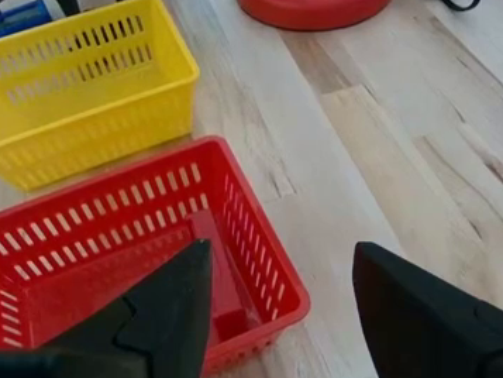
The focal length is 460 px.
In the camera image, which side of the red basket @ (41, 261) is the gripper on: left or right?
[a] left
[b] right
Answer: b
If the yellow tray @ (73, 92) stays put, must the gripper move to the right to align with it?
[a] No
[b] Yes
Answer: a
Take the yellow tray @ (73, 92) as the reference point: in the frame, is the red basket @ (41, 261) up or down from it?
[a] up
[b] down
Answer: b
